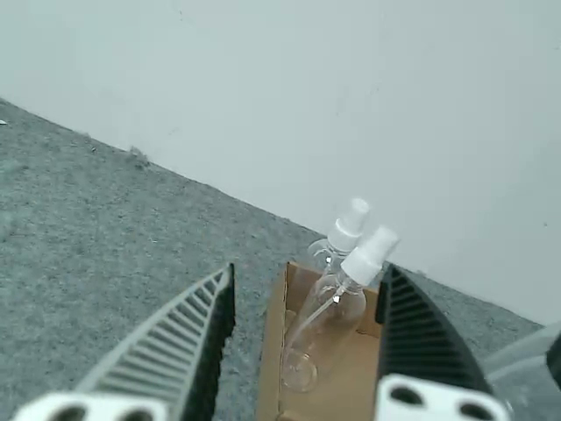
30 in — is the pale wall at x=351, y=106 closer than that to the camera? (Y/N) Y
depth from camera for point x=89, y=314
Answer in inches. 12.9
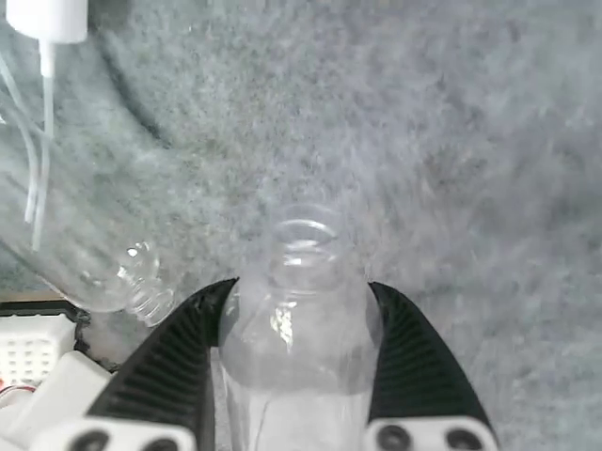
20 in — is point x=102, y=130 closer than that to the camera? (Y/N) Y
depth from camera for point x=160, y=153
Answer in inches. 6.9
